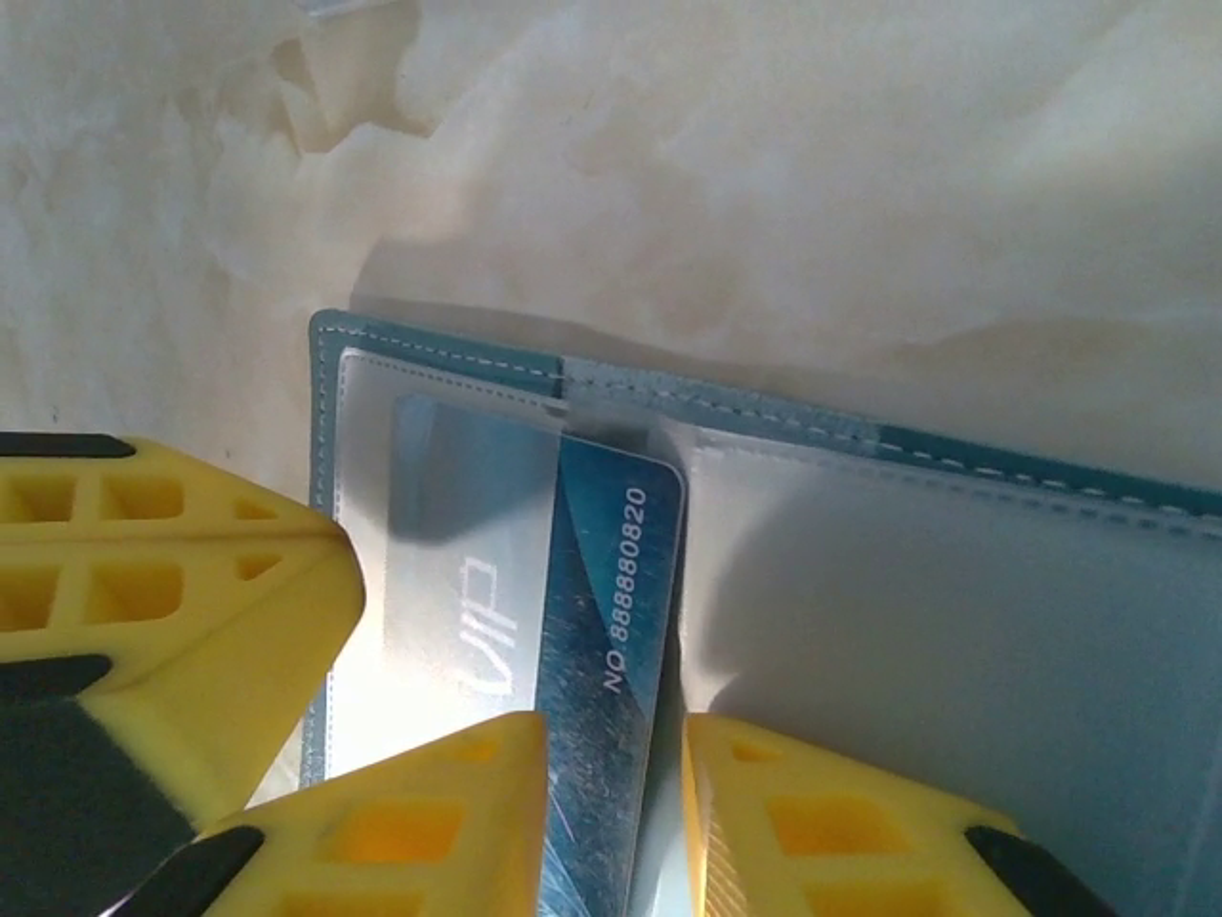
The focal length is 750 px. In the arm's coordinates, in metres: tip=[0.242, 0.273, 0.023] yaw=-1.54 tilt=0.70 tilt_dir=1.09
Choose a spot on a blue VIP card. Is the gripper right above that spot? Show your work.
Blue VIP card: at (611, 556)
Where the gripper would land: (662, 719)
Error right in the image: about -0.008 m
Error up in the image: about 0.021 m
Image right, in the arm's axes = (cos(yaw), sin(yaw)) = (cos(-1.54), sin(-1.54)) = (0.031, -1.000)
Image up, in the arm's axes = (-sin(yaw), cos(yaw)) = (1.000, 0.031)
Move = error right * image right + error up * image up = -0.008 * (0.031, -1.000) + 0.021 * (1.000, 0.031) = (0.021, 0.009) m
Goal = tip + move = (0.242, 0.273) + (0.021, 0.009) = (0.263, 0.282) m
Distance to move = sqrt(0.021^2 + 0.009^2) = 0.023 m
Lined up (within 0.02 m)? 0.023 >= 0.02, so no
